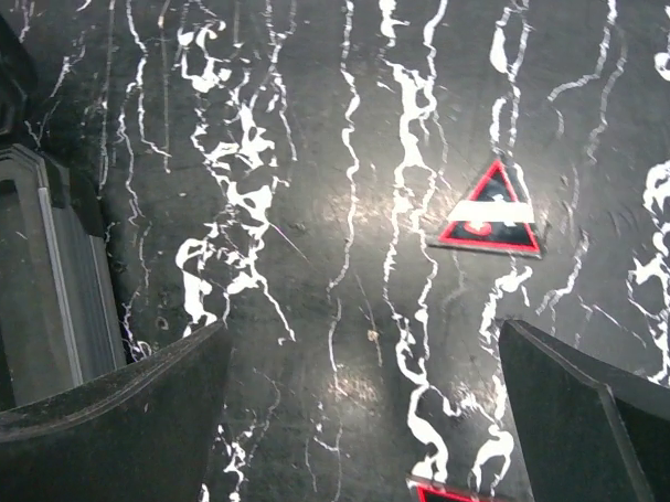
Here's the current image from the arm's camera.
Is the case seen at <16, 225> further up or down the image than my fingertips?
Up.

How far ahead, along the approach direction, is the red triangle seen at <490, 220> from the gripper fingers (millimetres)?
122 millimetres.

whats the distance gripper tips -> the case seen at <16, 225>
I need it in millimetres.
241 millimetres.

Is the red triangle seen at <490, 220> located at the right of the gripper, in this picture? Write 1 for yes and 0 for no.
1

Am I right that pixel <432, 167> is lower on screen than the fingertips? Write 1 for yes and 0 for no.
0.

